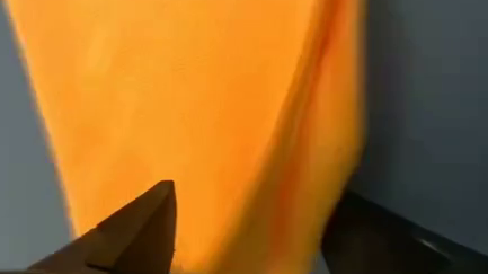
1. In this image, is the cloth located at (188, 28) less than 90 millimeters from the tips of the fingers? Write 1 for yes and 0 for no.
1
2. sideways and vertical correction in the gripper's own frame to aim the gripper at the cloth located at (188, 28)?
17 millimeters left, then 48 millimeters up
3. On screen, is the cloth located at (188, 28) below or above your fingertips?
above
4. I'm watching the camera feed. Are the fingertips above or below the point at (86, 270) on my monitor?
above
